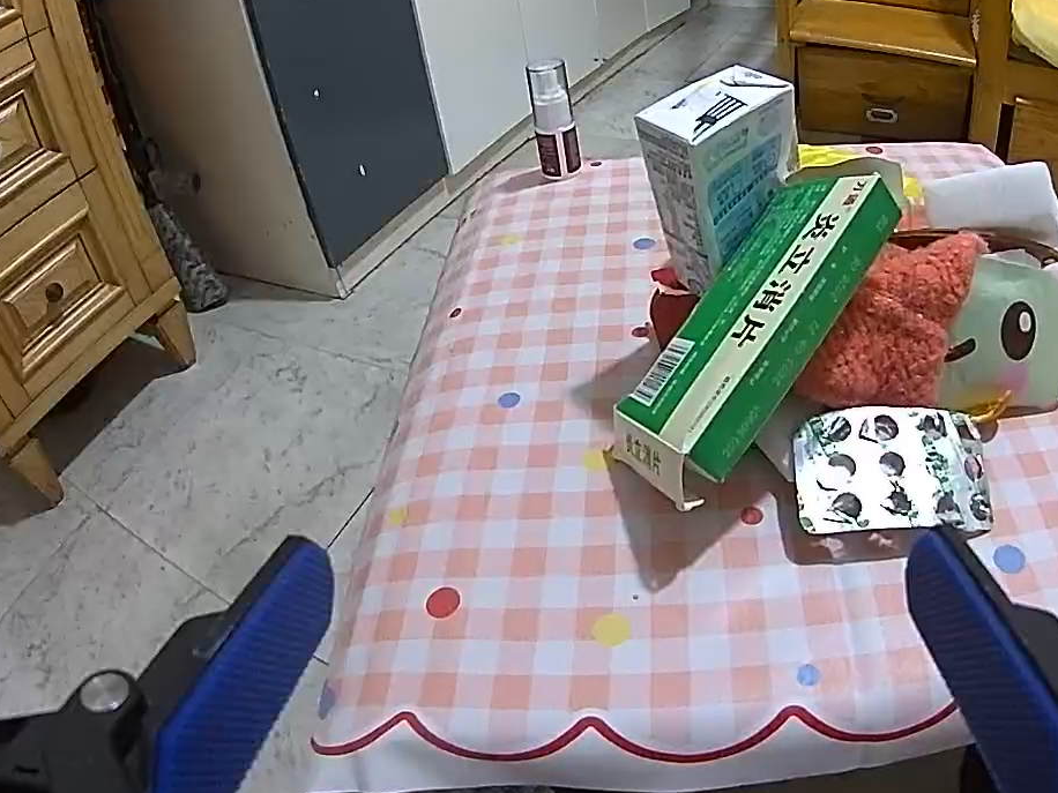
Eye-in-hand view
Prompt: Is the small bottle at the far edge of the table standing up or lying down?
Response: It is standing upright.

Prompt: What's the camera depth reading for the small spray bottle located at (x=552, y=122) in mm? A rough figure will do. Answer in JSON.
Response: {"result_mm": 547}

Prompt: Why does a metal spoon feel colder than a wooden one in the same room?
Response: Metal conducts heat away from your hand faster than wood does.

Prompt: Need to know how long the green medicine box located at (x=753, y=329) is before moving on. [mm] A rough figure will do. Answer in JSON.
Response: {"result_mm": 156}

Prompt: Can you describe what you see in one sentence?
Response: Between my blue-tipped gripper fingers is a table with a pink and white checked cloth, holding medicine packaging, a small bottle and a pile of other items, in a room with wooden furniture and a tiled floor.

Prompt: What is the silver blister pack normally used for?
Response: Holding and protecting individual pills.

